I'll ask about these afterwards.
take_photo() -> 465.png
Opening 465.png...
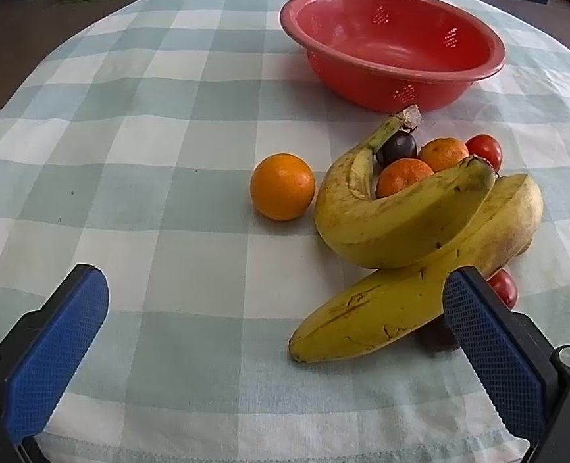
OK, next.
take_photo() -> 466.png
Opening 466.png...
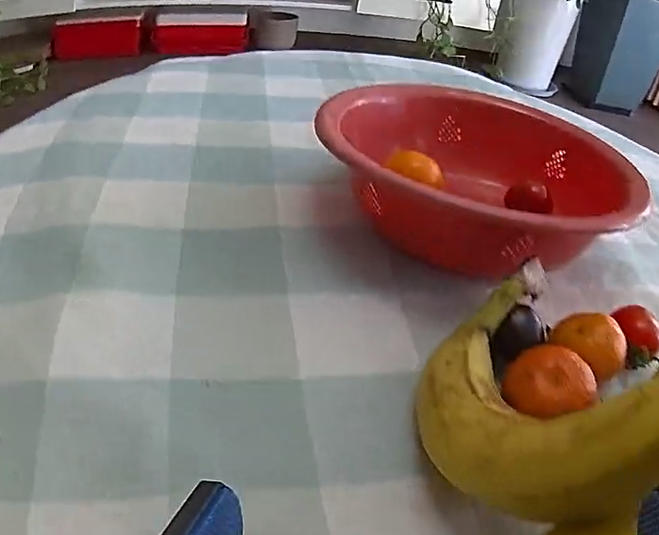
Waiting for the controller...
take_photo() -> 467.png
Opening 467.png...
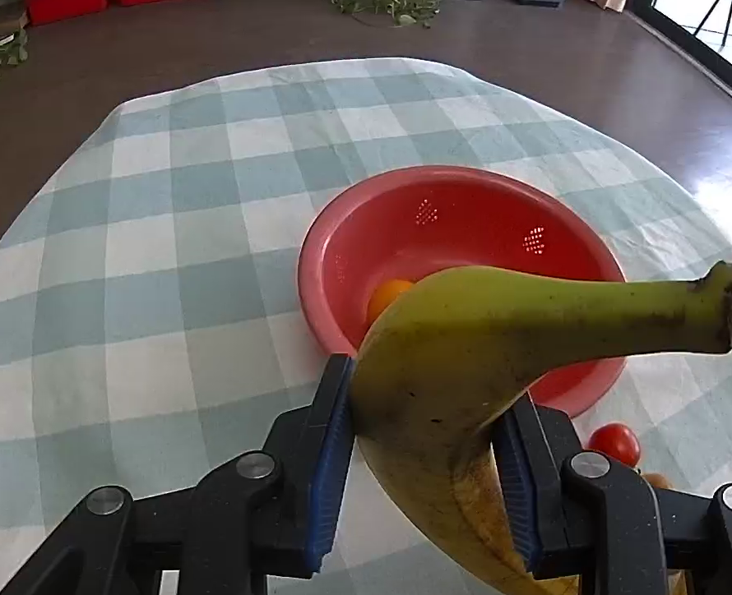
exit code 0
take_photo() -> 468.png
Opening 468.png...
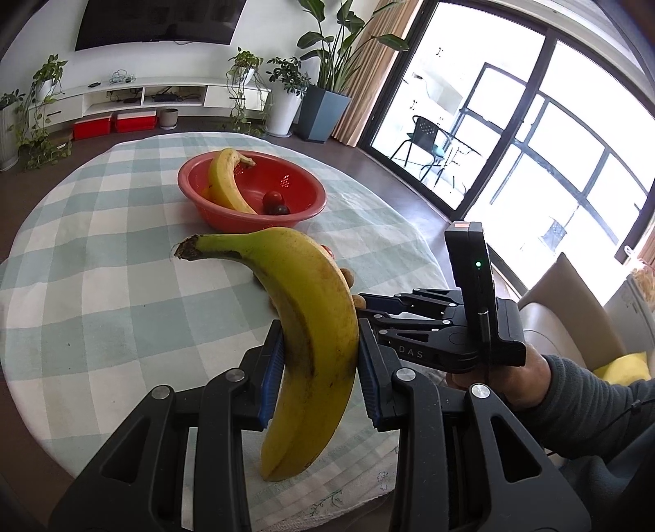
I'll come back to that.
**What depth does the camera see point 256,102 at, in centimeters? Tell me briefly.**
About 168.9 cm.

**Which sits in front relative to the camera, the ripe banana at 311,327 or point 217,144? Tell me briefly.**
The ripe banana at 311,327 is closer.

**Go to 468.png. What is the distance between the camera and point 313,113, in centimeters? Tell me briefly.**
201.7 cm.

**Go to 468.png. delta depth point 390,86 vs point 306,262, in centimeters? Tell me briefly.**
Point 390,86 sits 210.2 cm further back.

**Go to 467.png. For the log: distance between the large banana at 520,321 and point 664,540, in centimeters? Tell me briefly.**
Around 4.5 cm.

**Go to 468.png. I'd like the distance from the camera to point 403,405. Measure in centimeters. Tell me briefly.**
Close to 6.4 cm.

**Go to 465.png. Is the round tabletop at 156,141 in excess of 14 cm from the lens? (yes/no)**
Yes

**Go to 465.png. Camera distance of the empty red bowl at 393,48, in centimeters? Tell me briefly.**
The depth is 37.6 cm.

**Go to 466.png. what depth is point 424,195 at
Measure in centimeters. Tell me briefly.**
I'd estimate 25.7 cm.

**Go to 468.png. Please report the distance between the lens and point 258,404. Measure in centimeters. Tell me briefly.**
Roughly 6.5 cm from the viewpoint.

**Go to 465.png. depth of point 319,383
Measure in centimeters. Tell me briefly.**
Maybe 18.8 cm.

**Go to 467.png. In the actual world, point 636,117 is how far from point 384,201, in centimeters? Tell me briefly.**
I get 154.2 cm.

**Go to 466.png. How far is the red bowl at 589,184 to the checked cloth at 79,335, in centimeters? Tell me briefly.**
The distance is about 30.9 cm.

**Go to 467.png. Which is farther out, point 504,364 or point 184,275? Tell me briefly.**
Point 184,275, by depth.

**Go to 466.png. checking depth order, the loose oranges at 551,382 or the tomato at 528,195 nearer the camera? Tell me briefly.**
The loose oranges, it seems.

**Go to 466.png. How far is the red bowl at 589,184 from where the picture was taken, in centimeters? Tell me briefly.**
Somewhere near 34.9 cm.

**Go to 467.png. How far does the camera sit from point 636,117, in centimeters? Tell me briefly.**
I'd say 146.9 cm.

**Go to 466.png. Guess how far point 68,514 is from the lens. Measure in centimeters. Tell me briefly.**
About 17.5 cm from the camera.

